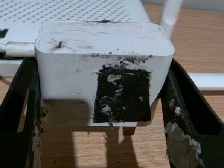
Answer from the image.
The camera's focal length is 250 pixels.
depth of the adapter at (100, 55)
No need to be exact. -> 4 in
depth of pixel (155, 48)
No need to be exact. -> 4 in
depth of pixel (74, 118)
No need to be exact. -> 5 in
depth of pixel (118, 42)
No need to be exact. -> 4 in
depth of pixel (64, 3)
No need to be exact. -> 7 in
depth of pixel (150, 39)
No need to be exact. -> 4 in
